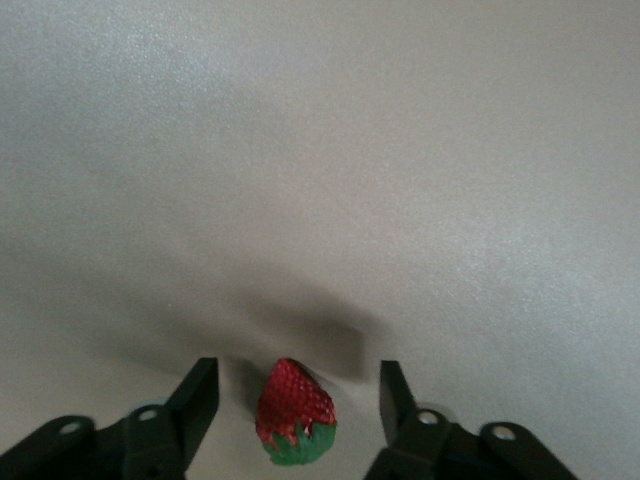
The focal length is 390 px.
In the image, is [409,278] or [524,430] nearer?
[524,430]

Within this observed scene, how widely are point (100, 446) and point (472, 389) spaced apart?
13.7 centimetres

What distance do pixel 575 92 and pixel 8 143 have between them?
218 mm

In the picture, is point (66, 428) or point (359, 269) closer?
point (66, 428)

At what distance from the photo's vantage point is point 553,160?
0.15 meters

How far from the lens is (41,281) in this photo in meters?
0.15

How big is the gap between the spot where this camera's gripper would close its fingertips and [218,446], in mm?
42

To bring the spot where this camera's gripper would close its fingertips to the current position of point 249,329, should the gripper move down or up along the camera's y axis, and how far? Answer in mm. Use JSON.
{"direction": "up", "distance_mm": 27}

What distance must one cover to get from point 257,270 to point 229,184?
3.5 cm

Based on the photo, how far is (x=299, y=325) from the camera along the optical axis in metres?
0.16

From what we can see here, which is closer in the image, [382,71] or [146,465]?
[146,465]

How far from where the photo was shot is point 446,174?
0.495 ft

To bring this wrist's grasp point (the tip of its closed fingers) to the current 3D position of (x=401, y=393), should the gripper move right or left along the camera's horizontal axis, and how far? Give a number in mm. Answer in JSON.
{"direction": "right", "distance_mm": 36}

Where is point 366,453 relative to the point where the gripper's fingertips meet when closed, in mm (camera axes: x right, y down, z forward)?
(29, 28, 2)

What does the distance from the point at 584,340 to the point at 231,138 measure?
16.6 cm

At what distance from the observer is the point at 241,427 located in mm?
164

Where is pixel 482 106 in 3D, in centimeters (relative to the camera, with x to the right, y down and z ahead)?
(6.1, -5.3, 14.8)

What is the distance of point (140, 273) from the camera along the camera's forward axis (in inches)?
6.09

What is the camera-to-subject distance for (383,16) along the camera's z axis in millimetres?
143

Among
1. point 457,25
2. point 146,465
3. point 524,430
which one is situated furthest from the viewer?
point 457,25

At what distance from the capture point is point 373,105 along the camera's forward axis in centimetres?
14.7

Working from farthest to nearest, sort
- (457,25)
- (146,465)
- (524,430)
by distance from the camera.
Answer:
1. (457,25)
2. (524,430)
3. (146,465)

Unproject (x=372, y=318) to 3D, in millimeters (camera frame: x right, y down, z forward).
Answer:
(20, 30, 158)

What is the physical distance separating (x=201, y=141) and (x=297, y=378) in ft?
0.32

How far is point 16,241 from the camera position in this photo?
152mm

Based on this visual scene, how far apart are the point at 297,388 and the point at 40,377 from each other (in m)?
0.11

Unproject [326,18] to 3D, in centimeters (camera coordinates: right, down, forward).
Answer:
(0.1, -8.4, 14.3)
